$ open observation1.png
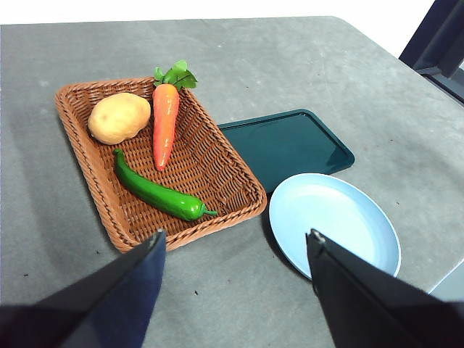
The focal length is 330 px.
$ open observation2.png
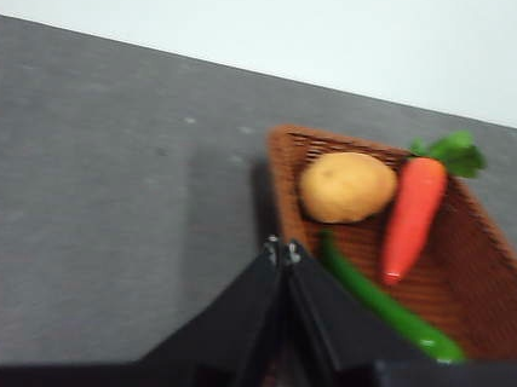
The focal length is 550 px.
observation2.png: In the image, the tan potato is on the right.
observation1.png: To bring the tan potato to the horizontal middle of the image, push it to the right.
